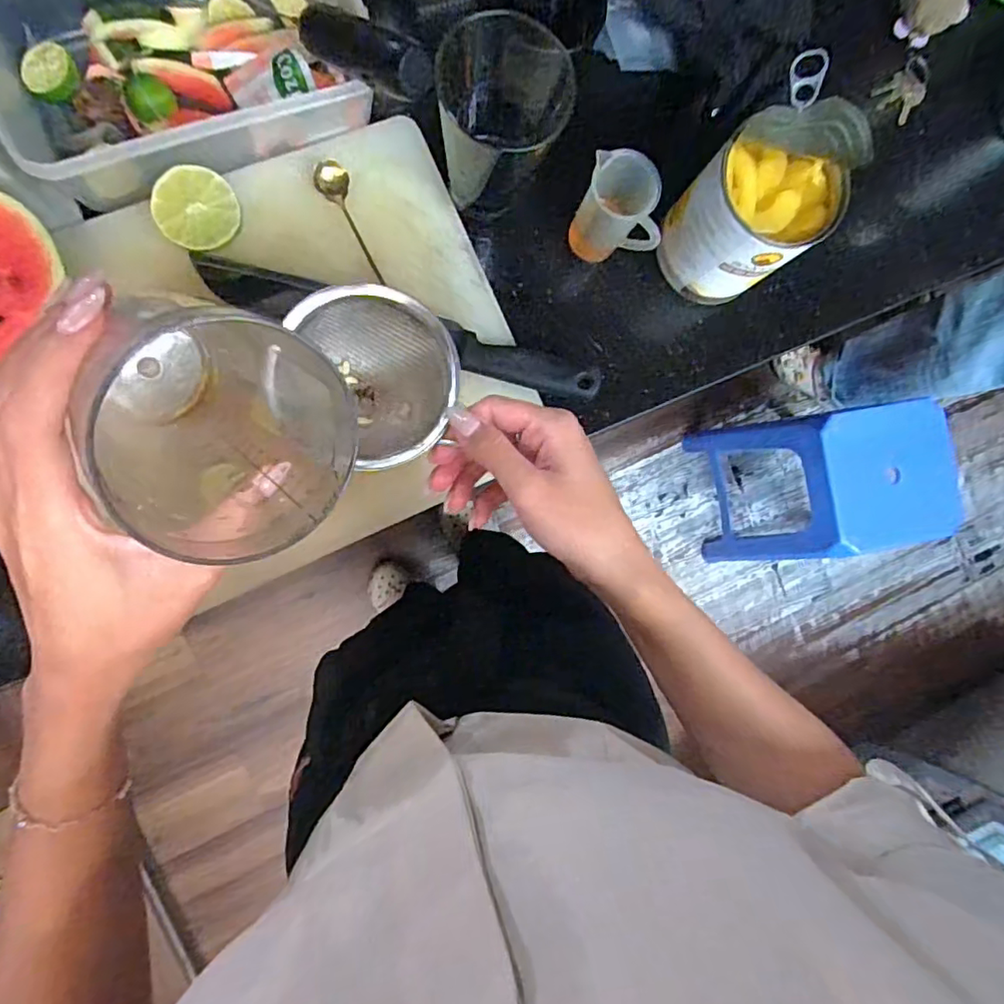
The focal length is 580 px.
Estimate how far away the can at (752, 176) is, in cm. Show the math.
Edge pixels: (851, 102), (684, 298)
Actual size: about 19.7 cm
Apparent size = sqrt((851 - 684)^2 + (298 - 102)^2) = 257 px
Distance from the camera = focal length * actual size / apparent size = 580 * 19.7 / 257 = 44.5 cm
